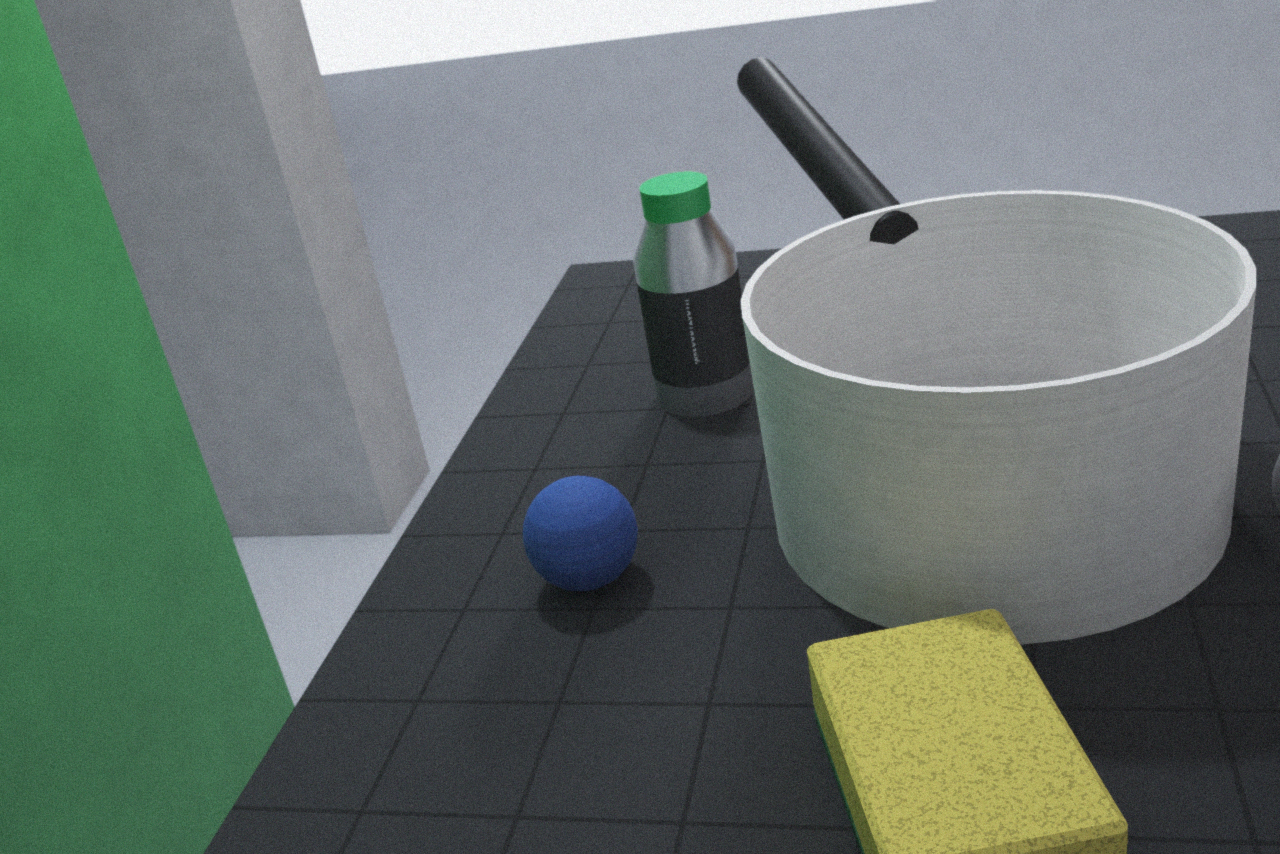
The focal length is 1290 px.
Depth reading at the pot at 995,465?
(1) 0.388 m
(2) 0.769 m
(1) 0.388 m

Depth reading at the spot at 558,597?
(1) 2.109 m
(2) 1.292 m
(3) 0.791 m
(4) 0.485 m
(4) 0.485 m

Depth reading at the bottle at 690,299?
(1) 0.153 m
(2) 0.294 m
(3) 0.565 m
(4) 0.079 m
(3) 0.565 m

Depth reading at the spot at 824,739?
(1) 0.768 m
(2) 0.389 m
(2) 0.389 m

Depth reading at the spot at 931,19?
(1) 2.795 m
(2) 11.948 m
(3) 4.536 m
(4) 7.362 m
(3) 4.536 m

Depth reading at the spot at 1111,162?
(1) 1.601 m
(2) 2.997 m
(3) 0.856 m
(2) 2.997 m

